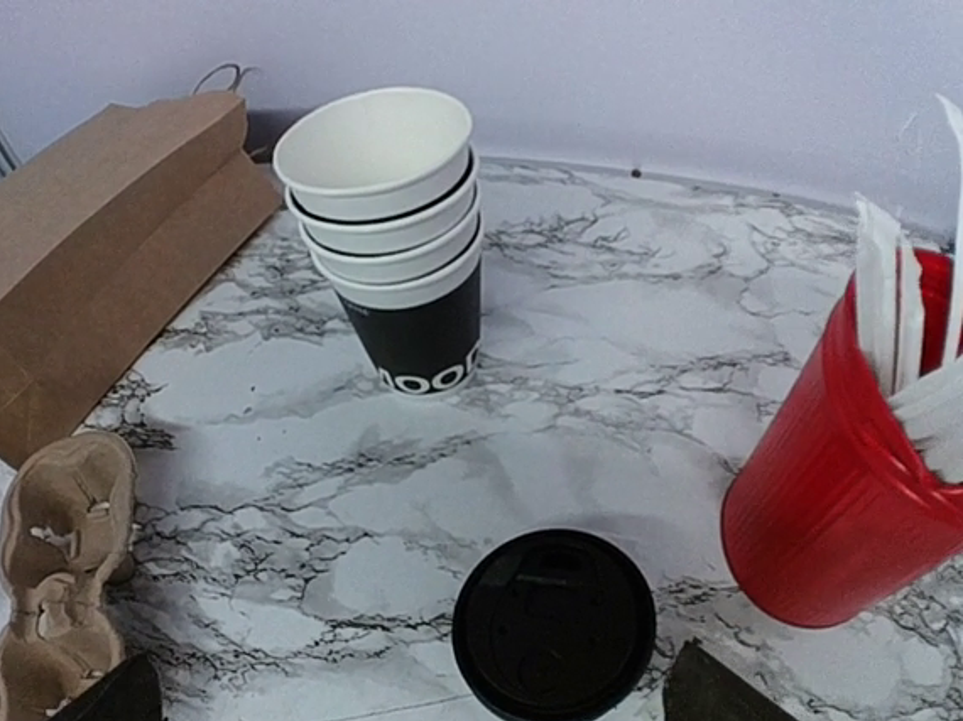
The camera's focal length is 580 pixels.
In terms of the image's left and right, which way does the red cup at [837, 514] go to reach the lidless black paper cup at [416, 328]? Left.
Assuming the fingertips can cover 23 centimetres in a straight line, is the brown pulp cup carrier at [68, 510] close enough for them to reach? Nope.
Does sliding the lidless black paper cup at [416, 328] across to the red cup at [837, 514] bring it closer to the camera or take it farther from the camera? Closer.
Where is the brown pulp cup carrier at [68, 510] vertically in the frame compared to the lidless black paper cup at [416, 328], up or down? Down.
